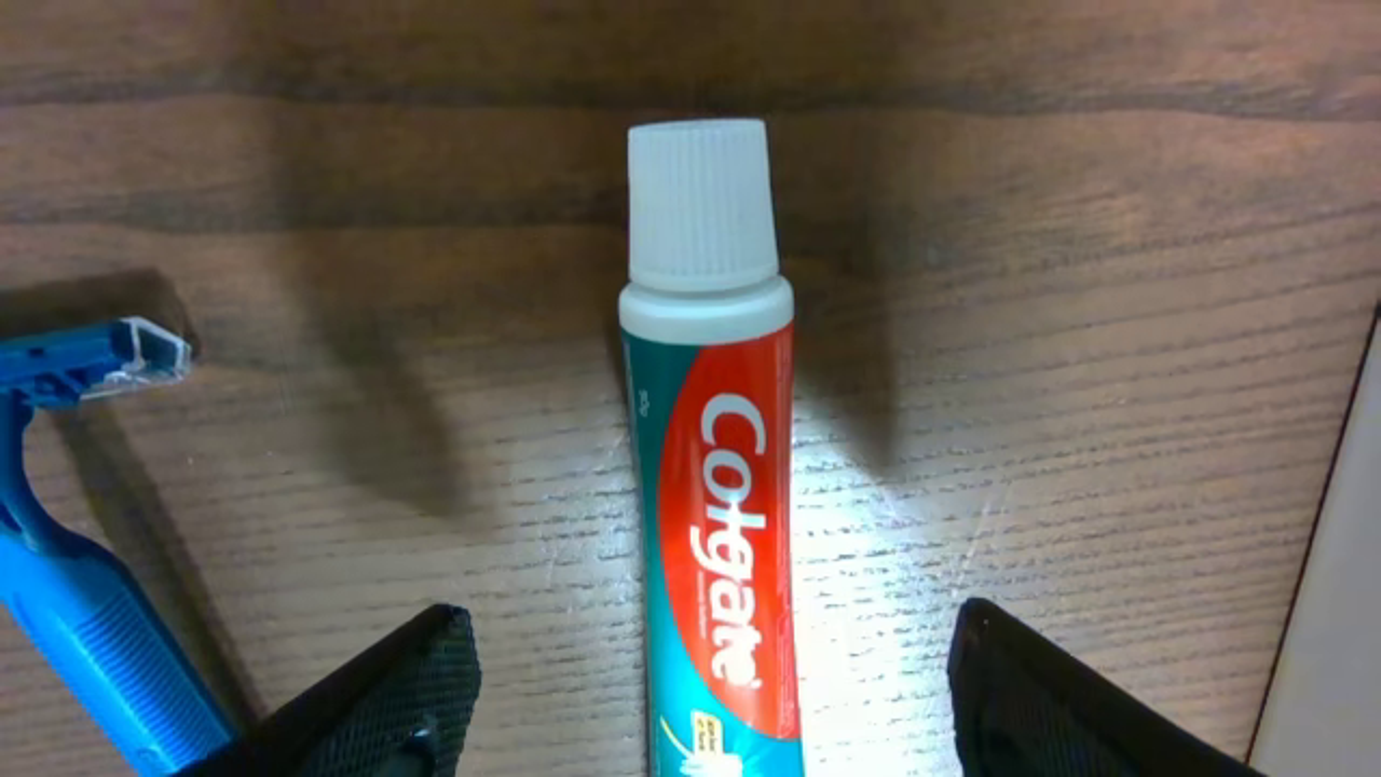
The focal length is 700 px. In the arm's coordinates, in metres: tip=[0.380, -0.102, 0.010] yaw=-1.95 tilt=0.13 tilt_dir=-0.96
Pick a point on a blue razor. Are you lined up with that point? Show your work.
Blue razor: at (89, 564)
Going straight down, the gripper lands at: (687, 626)
Error right in the image ~ -0.081 m
Error up in the image ~ 0.009 m
Image right, in the arm's axes = (cos(yaw), sin(yaw)) = (cos(-1.95), sin(-1.95)) = (-0.370, -0.929)
Image up, in the arm's axes = (-sin(yaw), cos(yaw)) = (0.929, -0.370)
Move = error right * image right + error up * image up = -0.081 * (-0.370, -0.929) + 0.009 * (0.929, -0.370) = (0.038, 0.072) m
Target = tip + move = (0.380, -0.102) + (0.038, 0.072) = (0.418, -0.030) m
Length of the move = sqrt(0.038**2 + 0.072**2) = 0.081 m
Lined up (within 0.02 m)? 0.081 >= 0.02, so no
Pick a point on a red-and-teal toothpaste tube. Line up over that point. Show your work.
Red-and-teal toothpaste tube: at (717, 538)
Going straight down, the gripper lands at: (687, 626)
Error right in the image ~ 0.004 m
Error up in the image ~ 0.014 m
Image right, in the arm's axes = (cos(yaw), sin(yaw)) = (cos(-1.95), sin(-1.95)) = (-0.370, -0.929)
Image up, in the arm's axes = (-sin(yaw), cos(yaw)) = (0.929, -0.370)
Move = error right * image right + error up * image up = 0.004 * (-0.370, -0.929) + 0.014 * (0.929, -0.370) = (0.012, -0.009) m
Target = tip + move = (0.380, -0.102) + (0.012, -0.009) = (0.392, -0.111) m
Length of the move = sqrt(0.012**2 + (-0.009)**2) = 0.015 m
Lined up to begin with (within 0.02 m)? 0.015 < 0.02, so yes
